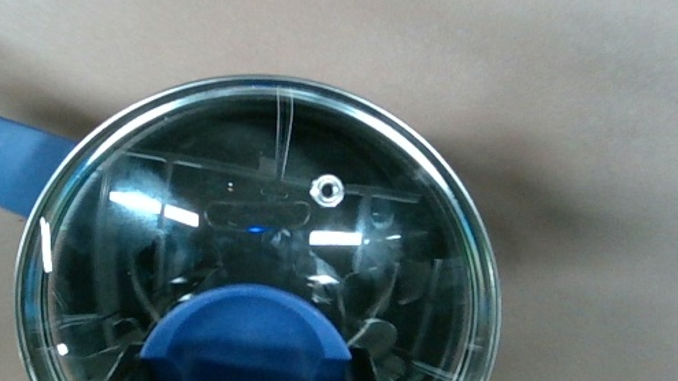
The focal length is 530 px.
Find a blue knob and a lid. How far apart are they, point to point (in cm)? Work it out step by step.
Blue knob: at (247, 361), depth ≈ 14.6 cm
Lid: at (278, 182), depth ≈ 18.2 cm
Offset in the image plane ≈ 5.0 cm
Depth offset = 18.2 - 14.6 = 3.6 cm
Straight-line distance = √(offset in the image plane² + depth offset²) = √(5.0² + 3.6²) = 6.2 cm
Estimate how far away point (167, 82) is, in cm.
28.5
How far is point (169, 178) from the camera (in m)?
0.183
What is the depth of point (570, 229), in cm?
29.9
